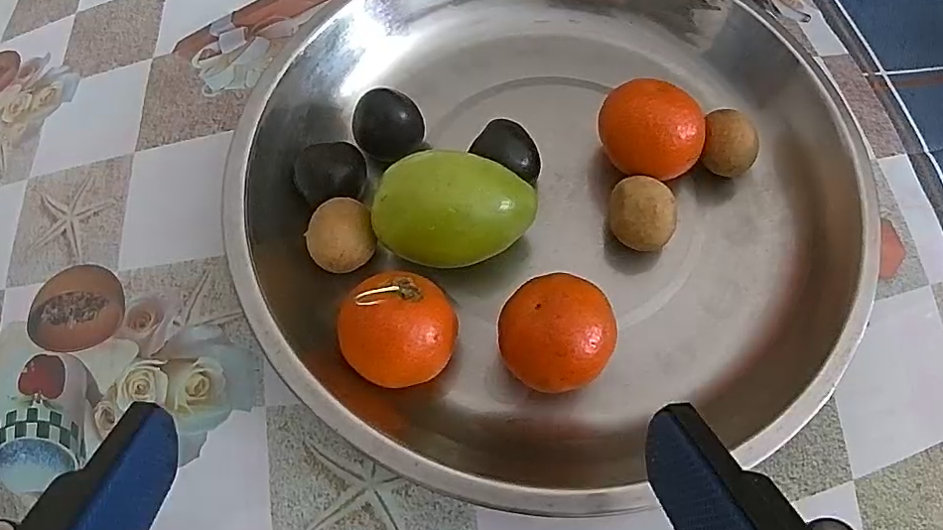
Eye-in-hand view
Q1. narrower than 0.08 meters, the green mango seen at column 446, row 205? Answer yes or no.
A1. Yes

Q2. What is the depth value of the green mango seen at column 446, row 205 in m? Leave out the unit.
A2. 0.19

